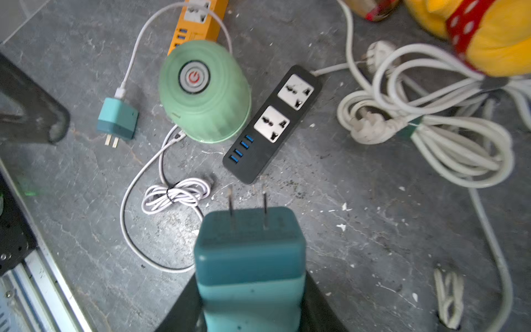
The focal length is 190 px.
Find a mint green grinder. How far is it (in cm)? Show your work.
Location: (203, 85)
Endpoints: (167, 115), (240, 68)
Span in pixels = √((240 − 167)² + (115 − 68)²) = 87 px
Real span ≈ 7.8 cm
Depth = focal length × real span ÷ span in pixels = 190 × 7.8 ÷ 87 = 17.0 cm
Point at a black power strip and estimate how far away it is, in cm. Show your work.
Location: (253, 150)
Endpoints: (235, 175), (310, 73)
Span in pixels = √((310 − 235)² + (175 − 73)²) = 127 px
Real span ≈ 15.6 cm
Depth = focal length × real span ÷ span in pixels = 190 × 15.6 ÷ 127 = 23.3 cm
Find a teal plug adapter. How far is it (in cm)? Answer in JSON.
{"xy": [119, 115], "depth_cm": 25.8}
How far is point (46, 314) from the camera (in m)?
0.273
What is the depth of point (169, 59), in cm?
16.5
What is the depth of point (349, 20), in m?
0.264
